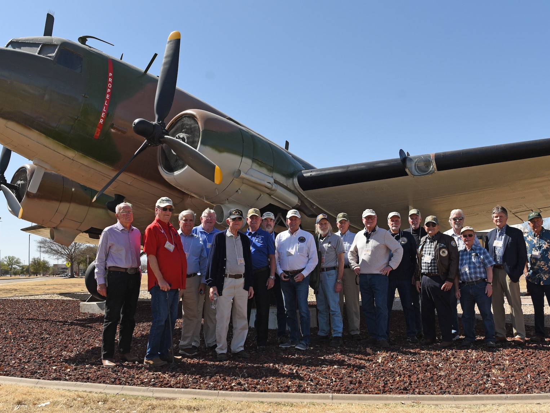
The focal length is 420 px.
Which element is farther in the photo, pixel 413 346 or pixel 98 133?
pixel 98 133

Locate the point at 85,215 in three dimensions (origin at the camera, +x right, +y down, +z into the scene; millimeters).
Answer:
(-5269, 253, 11740)

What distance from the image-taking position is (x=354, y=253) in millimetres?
6175

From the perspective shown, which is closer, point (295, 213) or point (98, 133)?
point (295, 213)

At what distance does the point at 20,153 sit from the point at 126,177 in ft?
6.34

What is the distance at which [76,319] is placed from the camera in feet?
28.7

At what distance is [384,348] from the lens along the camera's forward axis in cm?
549

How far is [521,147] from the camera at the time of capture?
7.43 metres

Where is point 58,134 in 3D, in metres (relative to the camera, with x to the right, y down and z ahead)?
(-4.01, -1.33, 7.82)

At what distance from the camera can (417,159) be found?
325 inches

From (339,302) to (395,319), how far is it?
3.33m

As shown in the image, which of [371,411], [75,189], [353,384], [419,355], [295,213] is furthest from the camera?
[75,189]

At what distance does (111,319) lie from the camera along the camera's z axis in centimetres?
493

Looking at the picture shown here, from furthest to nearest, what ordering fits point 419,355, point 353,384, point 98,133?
point 98,133, point 419,355, point 353,384

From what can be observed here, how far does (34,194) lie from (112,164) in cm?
397

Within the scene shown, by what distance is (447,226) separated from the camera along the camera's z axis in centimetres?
1354

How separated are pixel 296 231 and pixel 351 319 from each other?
1.61 m

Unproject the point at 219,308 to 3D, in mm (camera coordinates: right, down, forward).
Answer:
(-695, 1274, 5226)

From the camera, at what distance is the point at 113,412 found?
3291 millimetres

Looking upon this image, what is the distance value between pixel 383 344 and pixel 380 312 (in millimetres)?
424

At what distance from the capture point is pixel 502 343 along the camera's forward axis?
5756 mm

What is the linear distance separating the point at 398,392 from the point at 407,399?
0.19m

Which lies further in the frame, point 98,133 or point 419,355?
point 98,133
